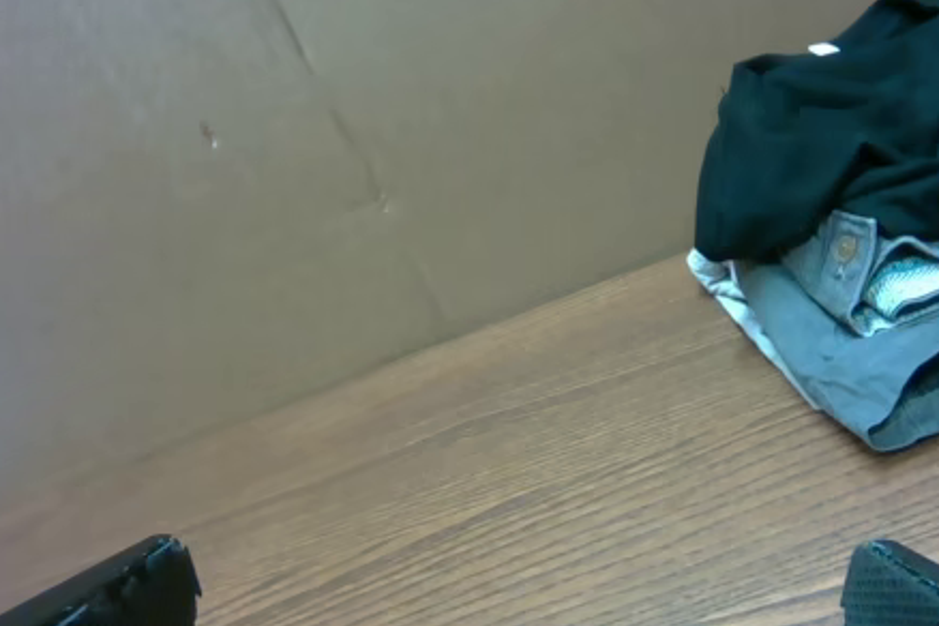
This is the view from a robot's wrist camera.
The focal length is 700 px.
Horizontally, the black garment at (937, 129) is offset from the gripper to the right.
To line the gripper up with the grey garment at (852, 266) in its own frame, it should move 6.5 inches right and 1.9 inches down.
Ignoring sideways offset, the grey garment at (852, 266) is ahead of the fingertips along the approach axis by 10.2 inches.
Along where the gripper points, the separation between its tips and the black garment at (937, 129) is 11.9 inches.
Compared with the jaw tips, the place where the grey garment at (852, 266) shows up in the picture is higher.
